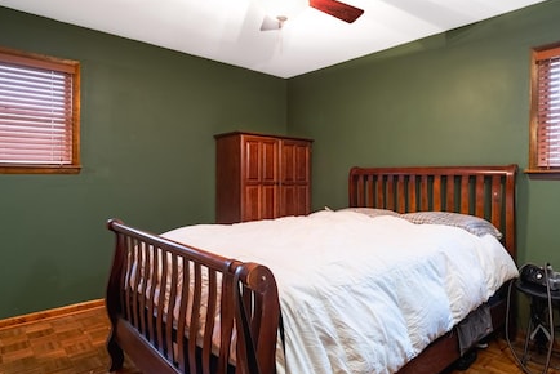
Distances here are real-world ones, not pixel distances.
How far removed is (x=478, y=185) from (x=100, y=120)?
3.41m

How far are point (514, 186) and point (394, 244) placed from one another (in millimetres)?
1270

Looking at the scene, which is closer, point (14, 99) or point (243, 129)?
point (14, 99)

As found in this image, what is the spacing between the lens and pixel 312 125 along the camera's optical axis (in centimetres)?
454

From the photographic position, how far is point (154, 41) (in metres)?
3.72

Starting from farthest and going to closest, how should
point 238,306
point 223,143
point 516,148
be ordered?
1. point 223,143
2. point 516,148
3. point 238,306

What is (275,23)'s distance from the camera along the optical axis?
9.80ft

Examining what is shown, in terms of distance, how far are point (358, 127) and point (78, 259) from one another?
3004 millimetres

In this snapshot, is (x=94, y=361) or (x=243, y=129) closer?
(x=94, y=361)

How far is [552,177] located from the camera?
2.41 m

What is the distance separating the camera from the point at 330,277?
1577 mm

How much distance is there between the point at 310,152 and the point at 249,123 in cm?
84

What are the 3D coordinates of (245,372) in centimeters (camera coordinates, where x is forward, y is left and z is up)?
(122, 10, -60)

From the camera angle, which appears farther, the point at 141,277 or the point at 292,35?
the point at 292,35

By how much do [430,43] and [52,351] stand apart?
3.91 metres

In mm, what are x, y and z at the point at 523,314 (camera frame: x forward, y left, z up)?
(2604, -1875, -978)

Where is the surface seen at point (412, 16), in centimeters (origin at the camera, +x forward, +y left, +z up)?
(278, -109, 141)

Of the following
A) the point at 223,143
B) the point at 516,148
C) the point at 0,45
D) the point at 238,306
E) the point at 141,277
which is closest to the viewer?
the point at 238,306

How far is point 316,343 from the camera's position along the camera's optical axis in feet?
4.51

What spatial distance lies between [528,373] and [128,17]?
3.97 metres

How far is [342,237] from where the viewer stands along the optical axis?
2274 millimetres

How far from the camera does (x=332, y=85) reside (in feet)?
13.9

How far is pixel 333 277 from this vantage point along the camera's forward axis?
1583 millimetres
